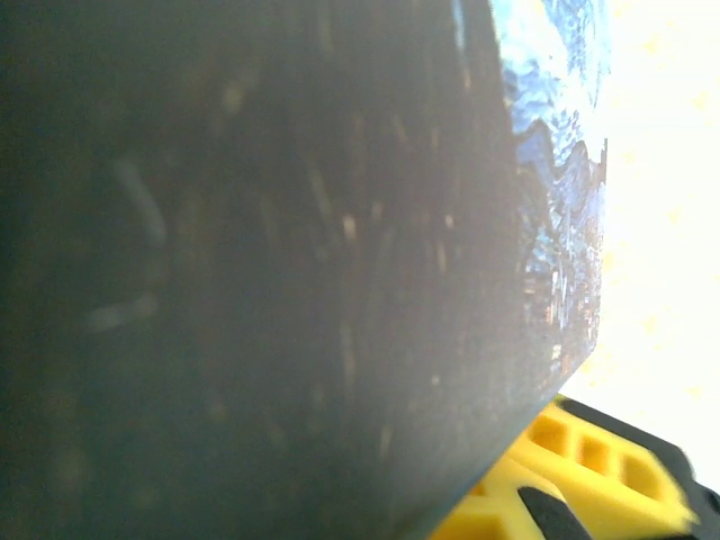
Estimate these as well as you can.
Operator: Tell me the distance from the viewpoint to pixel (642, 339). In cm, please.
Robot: 56.5
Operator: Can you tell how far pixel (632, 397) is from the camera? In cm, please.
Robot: 57.0
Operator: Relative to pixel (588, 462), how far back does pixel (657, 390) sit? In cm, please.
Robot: 43.8
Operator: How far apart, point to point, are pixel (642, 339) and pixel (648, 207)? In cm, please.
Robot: 17.0
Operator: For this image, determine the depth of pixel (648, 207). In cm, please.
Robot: 56.6
